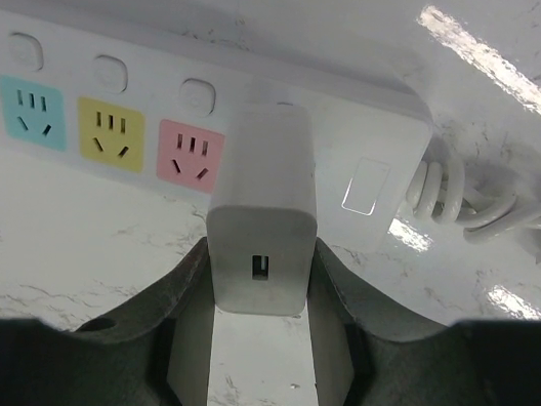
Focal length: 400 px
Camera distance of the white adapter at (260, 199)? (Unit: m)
0.111 metres
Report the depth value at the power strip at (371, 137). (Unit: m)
0.173 metres
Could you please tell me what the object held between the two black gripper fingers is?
A white plug-in adapter
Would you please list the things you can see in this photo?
A white power strip with coloured sockets, a white adapter, a coiled white cable and two black gripper fingers are in view.
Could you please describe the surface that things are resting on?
They are on a glossy white surface with a grey marble pattern.
